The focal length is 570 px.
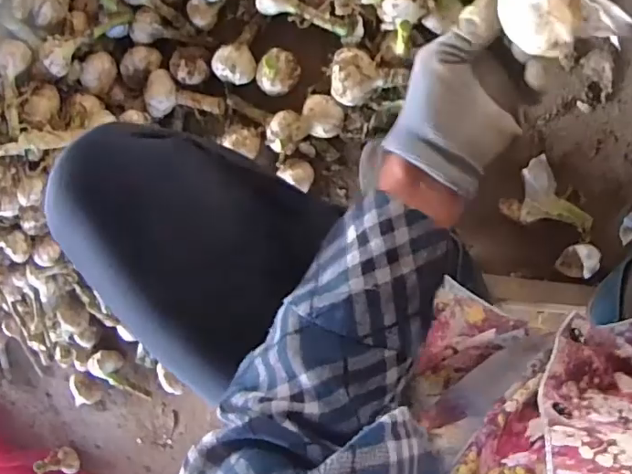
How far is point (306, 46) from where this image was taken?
0.715m

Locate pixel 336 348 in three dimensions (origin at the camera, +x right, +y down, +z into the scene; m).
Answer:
(0.011, 0.067, 0.341)

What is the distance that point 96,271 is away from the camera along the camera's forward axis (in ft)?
1.294

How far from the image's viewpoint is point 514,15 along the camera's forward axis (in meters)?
0.286

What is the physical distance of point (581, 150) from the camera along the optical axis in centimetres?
62.7

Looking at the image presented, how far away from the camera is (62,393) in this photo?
1.088m

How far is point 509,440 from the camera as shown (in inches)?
12.19

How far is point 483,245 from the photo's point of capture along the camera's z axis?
68.2cm

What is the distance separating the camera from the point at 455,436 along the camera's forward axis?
13.28 inches

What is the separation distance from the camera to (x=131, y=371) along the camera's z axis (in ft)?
3.070

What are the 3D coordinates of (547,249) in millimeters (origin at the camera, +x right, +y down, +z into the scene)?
(287, 18, 665)
